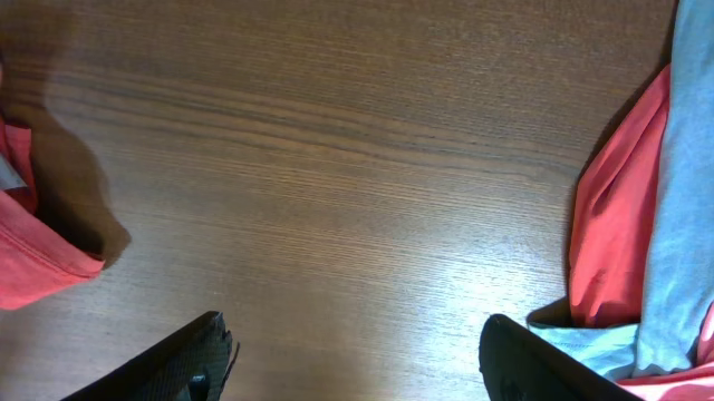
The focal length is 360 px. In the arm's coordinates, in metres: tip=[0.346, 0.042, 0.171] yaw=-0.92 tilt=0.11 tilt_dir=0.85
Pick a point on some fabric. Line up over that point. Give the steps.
Fabric: at (46, 265)
Spot straight below the gripper: (360, 170)
Error right in the image ≈ -0.238 m
Error up in the image ≈ -0.071 m
Image right, in the arm's axes = (cos(yaw), sin(yaw)) = (cos(-0.92), sin(-0.92)) = (0.606, -0.796)
Image up, in the arm's axes = (-sin(yaw), cos(yaw)) = (0.796, 0.606)
Move = error right × image right + error up × image up = -0.238 × (0.606, -0.796) + (-0.071) × (0.796, 0.606) = (-0.201, 0.146) m
New position = tip + move = (0.346, 0.042) + (-0.201, 0.146) = (0.145, 0.188) m
Distance to move = √((-0.201)² + 0.146²) = 0.248 m
Lined up to begin with (within 0.02 m)? 0.248 ≥ 0.02, so no
